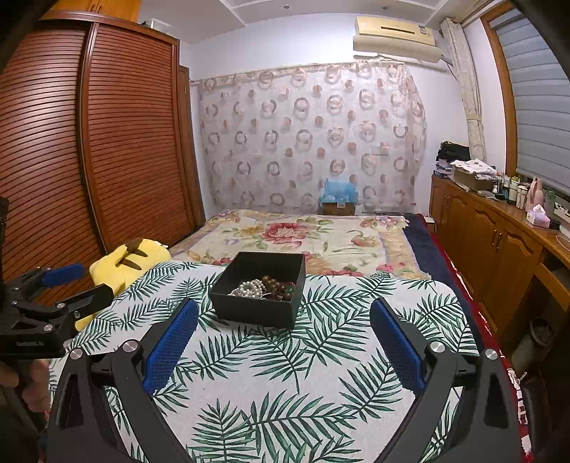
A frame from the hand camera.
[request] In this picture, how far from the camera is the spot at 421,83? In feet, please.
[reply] 4.6 feet
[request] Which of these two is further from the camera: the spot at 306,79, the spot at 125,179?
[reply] the spot at 306,79
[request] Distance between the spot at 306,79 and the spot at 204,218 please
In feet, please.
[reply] 6.1 feet
